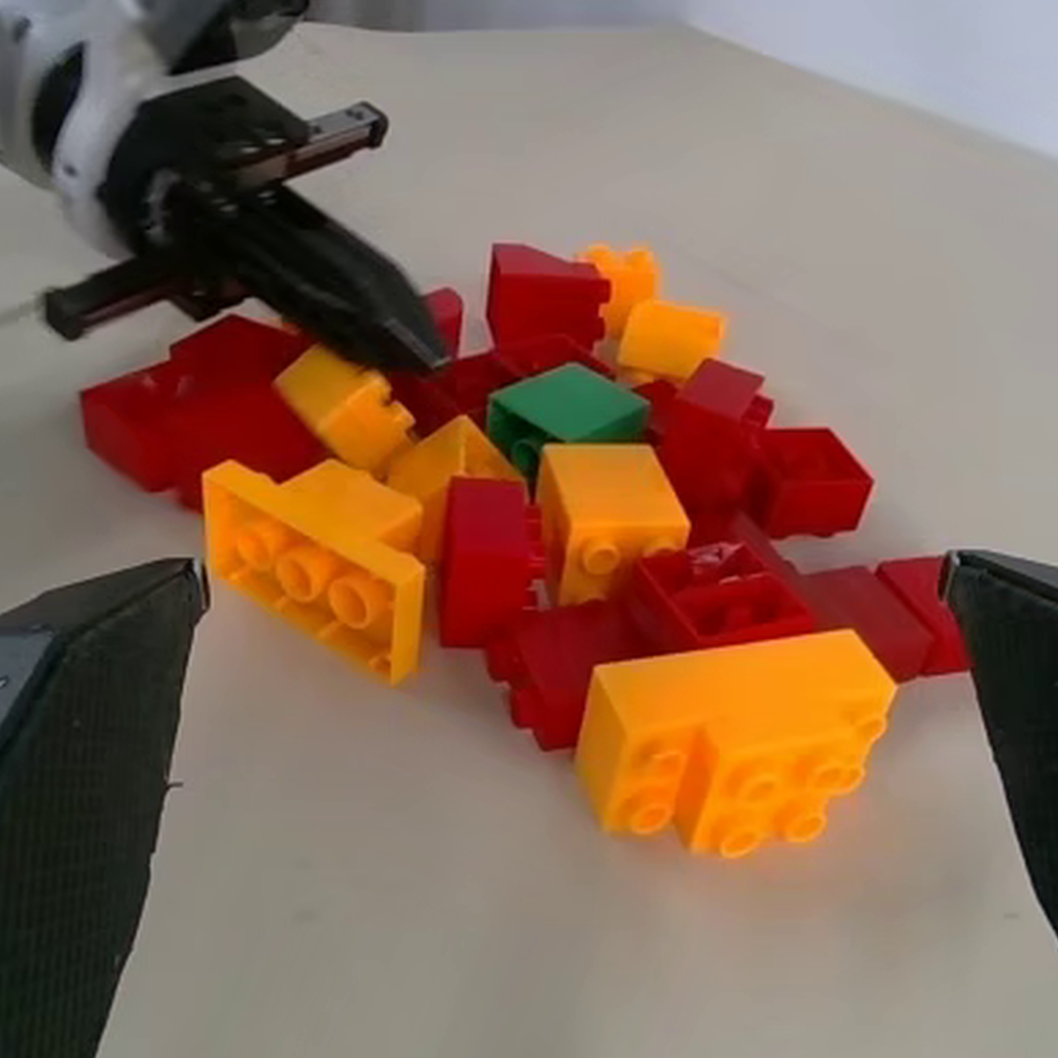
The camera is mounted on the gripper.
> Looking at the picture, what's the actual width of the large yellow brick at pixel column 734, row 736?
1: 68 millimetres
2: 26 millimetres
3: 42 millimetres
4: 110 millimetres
3
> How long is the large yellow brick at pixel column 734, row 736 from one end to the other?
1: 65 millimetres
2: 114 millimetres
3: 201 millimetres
1
